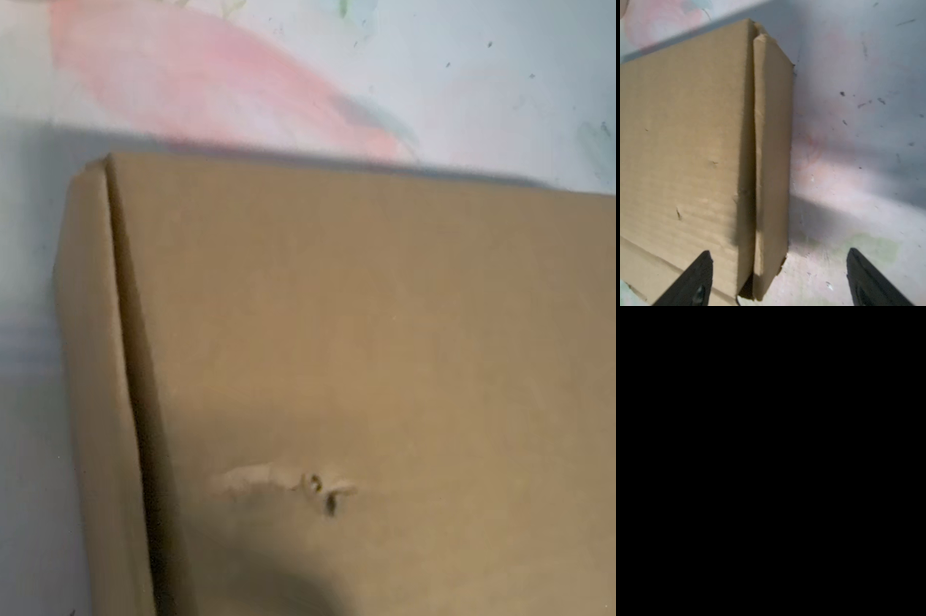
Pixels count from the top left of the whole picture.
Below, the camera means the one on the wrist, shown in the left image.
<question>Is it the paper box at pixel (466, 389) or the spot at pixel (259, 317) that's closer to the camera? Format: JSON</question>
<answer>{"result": "spot at pixel (259, 317)"}</answer>
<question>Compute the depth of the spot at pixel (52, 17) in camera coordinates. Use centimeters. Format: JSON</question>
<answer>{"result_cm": 18.8}</answer>
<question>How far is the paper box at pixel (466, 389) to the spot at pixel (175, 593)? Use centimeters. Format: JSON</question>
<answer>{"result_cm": 10.1}</answer>
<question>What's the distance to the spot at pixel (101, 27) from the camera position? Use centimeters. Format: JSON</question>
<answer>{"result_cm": 20.0}</answer>
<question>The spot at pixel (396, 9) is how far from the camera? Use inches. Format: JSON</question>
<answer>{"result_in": 12.6}</answer>
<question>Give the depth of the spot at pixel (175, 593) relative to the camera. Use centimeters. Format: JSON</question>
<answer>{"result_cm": 8.9}</answer>
